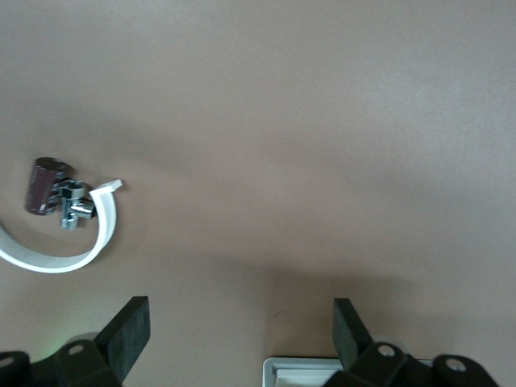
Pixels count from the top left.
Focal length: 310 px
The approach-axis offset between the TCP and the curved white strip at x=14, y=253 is 21.3 cm.
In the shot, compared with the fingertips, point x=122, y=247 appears higher.
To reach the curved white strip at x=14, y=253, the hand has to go left.
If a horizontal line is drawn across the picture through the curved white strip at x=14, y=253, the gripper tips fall below it.
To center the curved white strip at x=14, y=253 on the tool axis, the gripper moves 29.1 cm left and 2.6 cm down.
